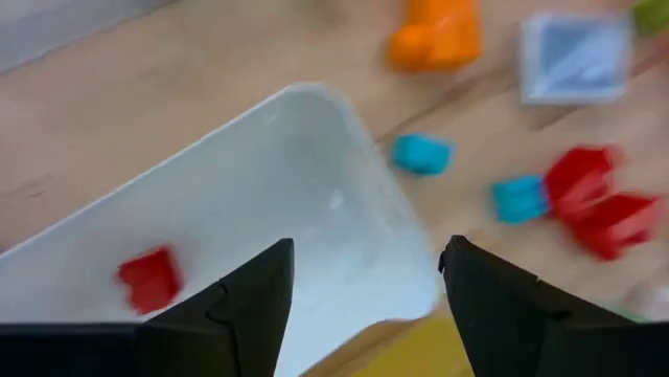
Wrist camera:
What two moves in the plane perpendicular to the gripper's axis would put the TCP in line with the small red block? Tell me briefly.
Move 11.8 centimetres to the left and 5.8 centimetres down.
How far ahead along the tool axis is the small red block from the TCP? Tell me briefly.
Around 6.7 centimetres forward.
